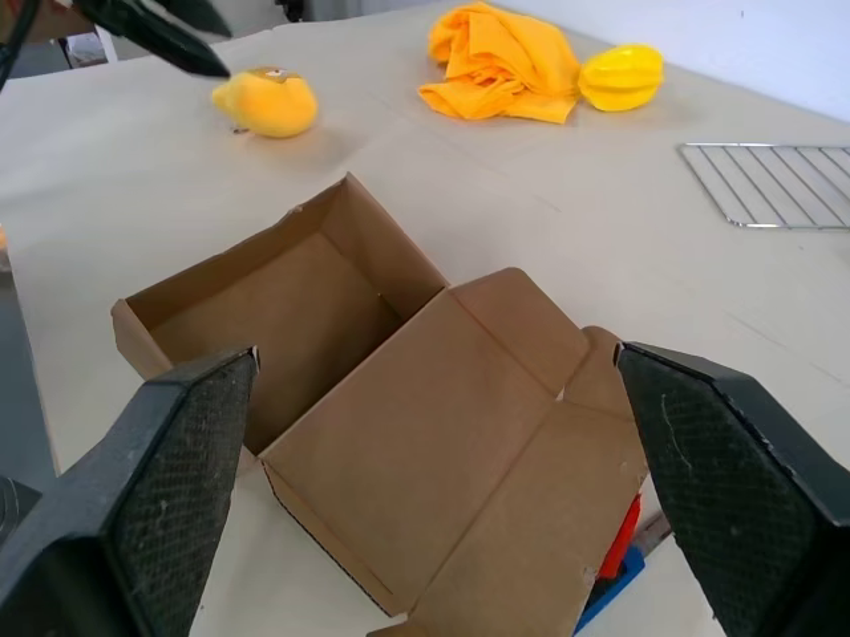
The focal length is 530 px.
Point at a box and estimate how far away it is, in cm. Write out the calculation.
Position in the image: (444, 430)
Edges: (264, 230), (589, 589)
Span in the image = √((589 − 264)² + (589 − 230)²) = 484 px
Real span ≈ 22.9 cm
Distance = focal length × real span ÷ span in the image = 530 × 22.9 ÷ 484 = 25.1 cm
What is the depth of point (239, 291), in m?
0.291
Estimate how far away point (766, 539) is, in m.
0.062
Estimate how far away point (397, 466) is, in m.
0.220
